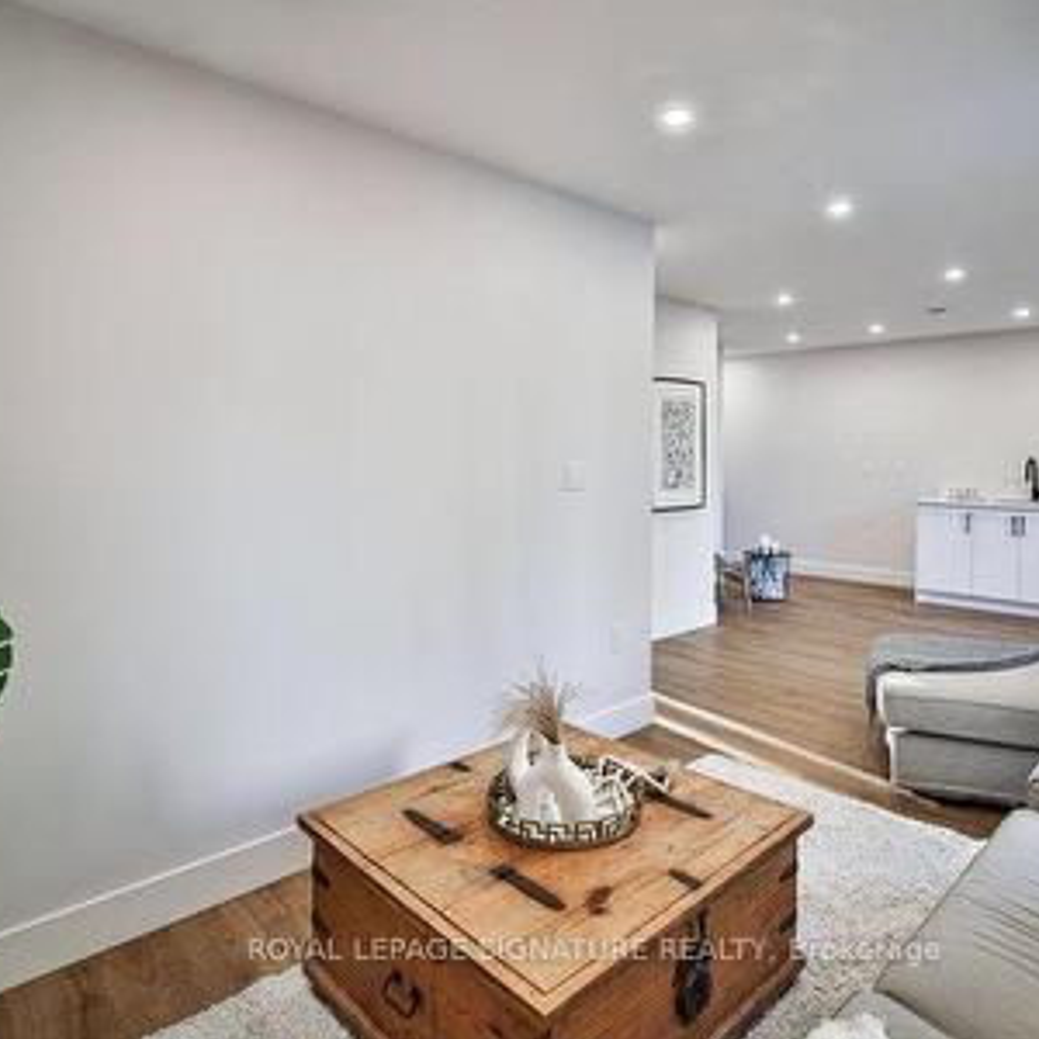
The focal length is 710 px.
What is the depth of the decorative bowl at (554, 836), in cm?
156.1
